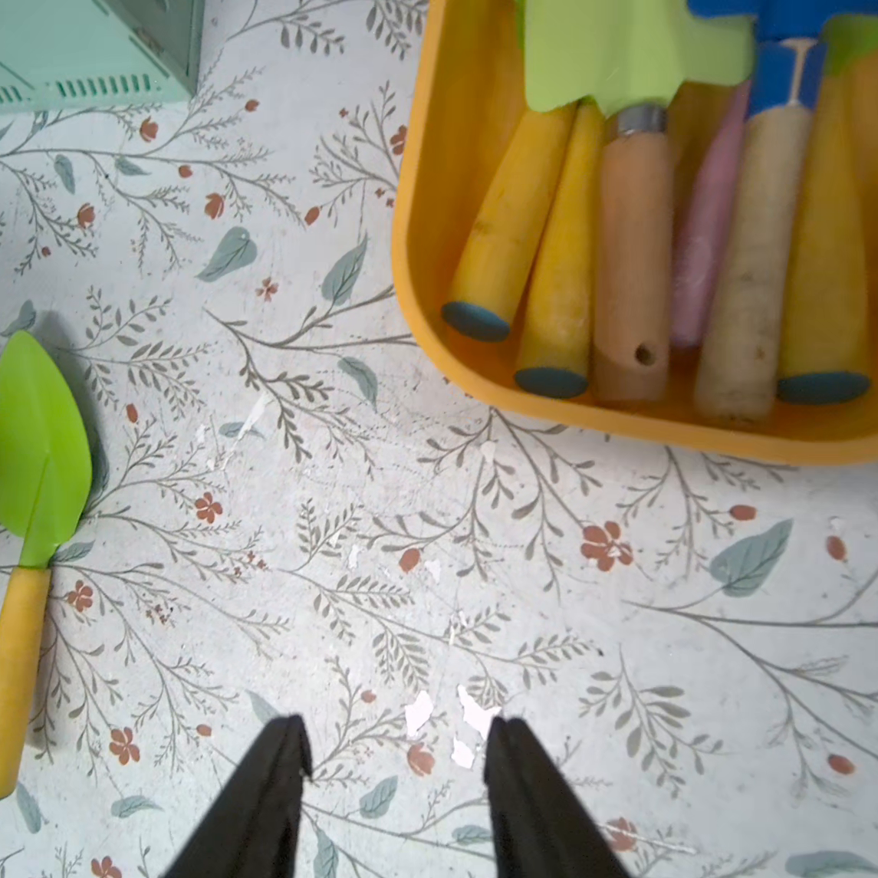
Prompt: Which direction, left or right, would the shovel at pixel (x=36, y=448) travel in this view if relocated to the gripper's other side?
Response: Right.

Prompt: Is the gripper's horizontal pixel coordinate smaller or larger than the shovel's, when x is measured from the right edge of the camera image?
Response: Smaller.

